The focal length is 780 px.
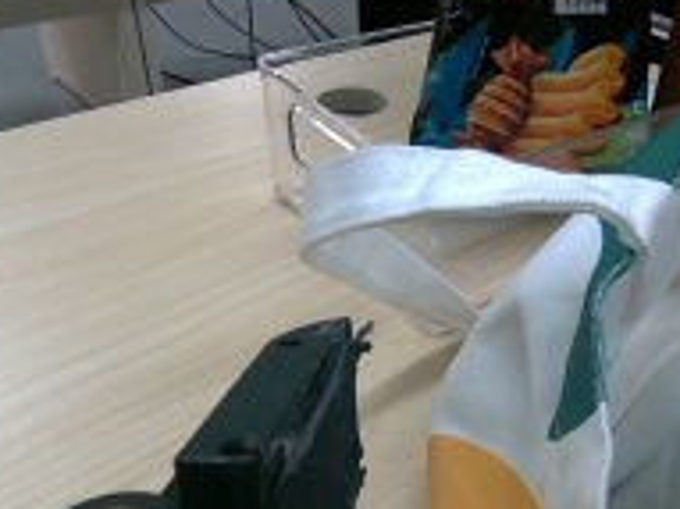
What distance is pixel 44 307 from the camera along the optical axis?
0.375 meters

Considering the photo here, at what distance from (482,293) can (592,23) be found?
14.4cm

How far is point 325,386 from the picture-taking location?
87 millimetres

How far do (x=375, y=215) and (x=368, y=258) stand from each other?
0.301ft

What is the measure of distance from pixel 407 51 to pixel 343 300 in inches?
9.76

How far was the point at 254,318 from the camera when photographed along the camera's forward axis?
1.192 feet

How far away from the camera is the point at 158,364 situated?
0.340 metres

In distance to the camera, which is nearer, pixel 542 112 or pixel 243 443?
pixel 243 443

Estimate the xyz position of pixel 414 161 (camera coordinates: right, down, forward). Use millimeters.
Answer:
(20, -24, 201)

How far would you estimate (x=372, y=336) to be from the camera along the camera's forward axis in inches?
13.81

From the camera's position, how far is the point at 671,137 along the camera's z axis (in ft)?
0.787

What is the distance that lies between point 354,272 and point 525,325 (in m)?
0.090

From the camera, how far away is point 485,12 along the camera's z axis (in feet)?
1.234

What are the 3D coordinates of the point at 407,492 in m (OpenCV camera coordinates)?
(0.025, 0.087, 0.278)

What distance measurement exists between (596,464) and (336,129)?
0.807 ft

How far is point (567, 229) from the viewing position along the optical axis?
23.6 cm

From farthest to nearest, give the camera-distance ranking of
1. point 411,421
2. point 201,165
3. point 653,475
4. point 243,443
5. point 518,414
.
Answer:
1. point 201,165
2. point 411,421
3. point 653,475
4. point 518,414
5. point 243,443

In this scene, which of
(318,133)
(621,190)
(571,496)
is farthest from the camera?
(318,133)

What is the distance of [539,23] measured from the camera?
370mm

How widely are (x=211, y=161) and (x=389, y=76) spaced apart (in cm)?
15.4

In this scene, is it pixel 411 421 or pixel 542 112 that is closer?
pixel 411 421

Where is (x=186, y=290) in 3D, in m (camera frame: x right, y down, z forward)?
(-0.069, 0.017, 0.384)

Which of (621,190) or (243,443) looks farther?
(621,190)
